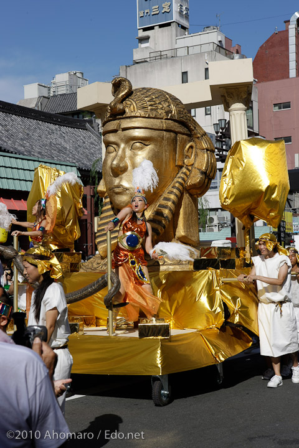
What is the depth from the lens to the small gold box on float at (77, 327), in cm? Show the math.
Opposite edges: (69, 327), (83, 327)
True size across the line of sight ≈ 14.3 cm
Size in pixels = 83 - 69 = 14 px
Focal length ≈ 600 px
Distance from the camera = focal length × true size / size in pixels = 600 × 14.3 / 14 = 612.9 cm
